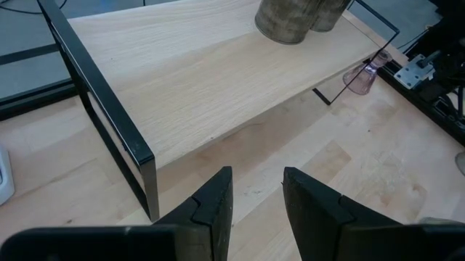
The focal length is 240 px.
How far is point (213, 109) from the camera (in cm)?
23.1
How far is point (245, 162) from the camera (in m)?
0.375
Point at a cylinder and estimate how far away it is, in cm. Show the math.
Position in the image: (286, 17)
Endpoints: (255, 22), (314, 22)
Span in the image = 314 - 255 = 59 px
True span ≈ 7.6 cm
Distance from the camera = focal length * true span / span in the image = 240 * 7.6 / 59 = 30.9 cm
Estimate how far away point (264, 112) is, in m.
0.246
